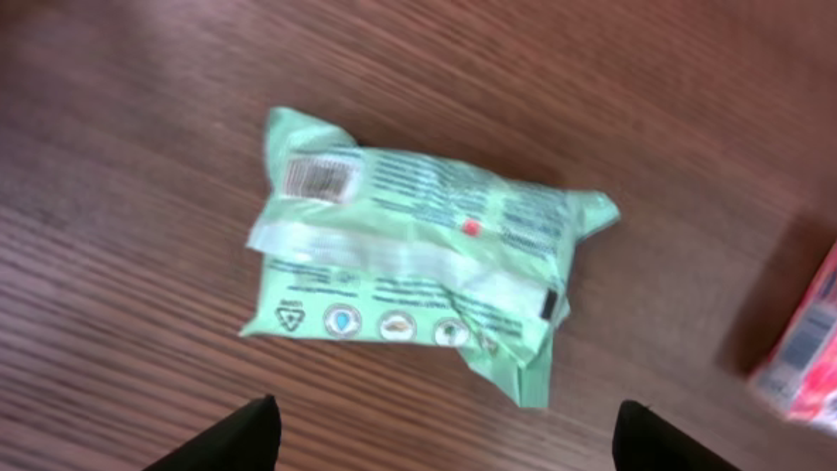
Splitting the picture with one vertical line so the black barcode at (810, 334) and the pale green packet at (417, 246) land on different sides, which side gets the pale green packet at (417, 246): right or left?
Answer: Left.
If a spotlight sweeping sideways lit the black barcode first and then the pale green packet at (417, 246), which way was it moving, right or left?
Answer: Left.
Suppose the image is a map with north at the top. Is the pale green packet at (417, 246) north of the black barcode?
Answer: Yes.
